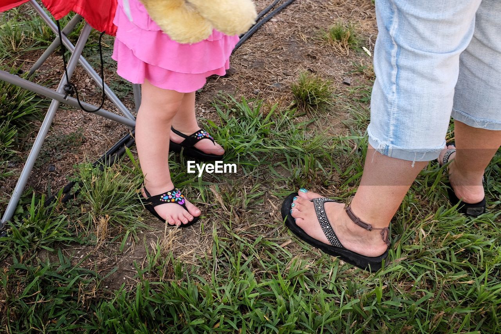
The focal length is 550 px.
**Question:** How far from the camera would you say the point at [440, 216] is (meters)? Round it.
**Answer:** It's 1.4 m away.

**Question:** What is the distance between the camera and the black elastic cord near [71, 85] (meters)? Round it.
**Answer:** Approximately 1.3 m.

**Question:** Tell me how far into the scene the black flip flop near [330, 237] sits, measured from the camera. Give it in meters. Round it.
**Answer:** Depth: 1.3 m.

**Question:** distance from the black flip flop near [330, 237] to the point at [233, 169] (meters)? Round it.
**Answer:** 0.3 m or so.

**Question:** Is the frayed denim hem near [404, 151] farther from the camera than the point at [104, 189], or is it the other way around?
**Answer:** The point at [104, 189] is the farther one.

**Question:** need distance the black elastic cord near [71, 85] to the frayed denim hem near [404, 151]
Give it in meters. Round it.
**Answer:** 0.8 m

**Question:** From where this photo was taken, how far away is the point at [233, 169] (meters)? Round it.
**Answer:** The point at [233, 169] sits about 1.5 m away.

